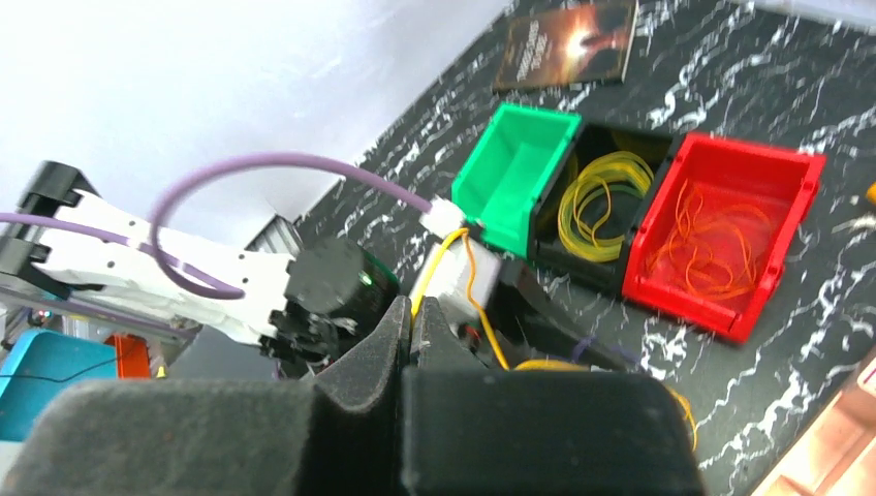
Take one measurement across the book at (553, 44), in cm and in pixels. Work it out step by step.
Real size ~ 20.3 cm
Edge pixels: (506, 48), (632, 39)
Apparent size = sqrt((632 - 506)**2 + (48 - 39)**2) = 126 px
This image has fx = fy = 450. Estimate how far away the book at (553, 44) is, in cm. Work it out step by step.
Distance = focal length * real size / apparent size = 450 * 20.3 / 126 = 72.5 cm
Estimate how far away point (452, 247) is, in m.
0.259
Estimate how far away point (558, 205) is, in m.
0.550
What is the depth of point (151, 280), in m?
0.345
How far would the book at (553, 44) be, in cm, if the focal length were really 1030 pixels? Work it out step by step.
Distance = focal length * real size / apparent size = 1030 * 20.3 / 126 = 165.9 cm
